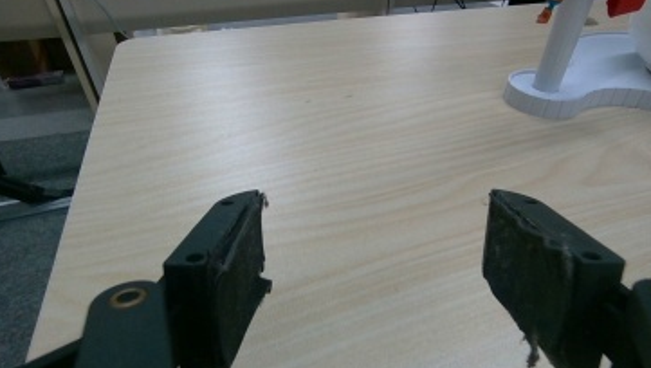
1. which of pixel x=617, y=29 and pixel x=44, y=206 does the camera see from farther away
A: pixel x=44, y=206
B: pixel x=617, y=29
A
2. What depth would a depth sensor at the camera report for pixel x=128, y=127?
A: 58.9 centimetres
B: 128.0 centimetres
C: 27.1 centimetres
C
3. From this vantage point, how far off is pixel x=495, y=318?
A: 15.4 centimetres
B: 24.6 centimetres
A
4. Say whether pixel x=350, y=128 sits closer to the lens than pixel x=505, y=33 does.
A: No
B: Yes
B
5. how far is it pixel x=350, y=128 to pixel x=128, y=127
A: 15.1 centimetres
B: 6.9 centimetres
A
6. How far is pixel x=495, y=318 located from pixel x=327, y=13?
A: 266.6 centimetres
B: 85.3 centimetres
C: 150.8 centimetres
C
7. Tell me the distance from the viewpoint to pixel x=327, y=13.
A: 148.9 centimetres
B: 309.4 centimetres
A
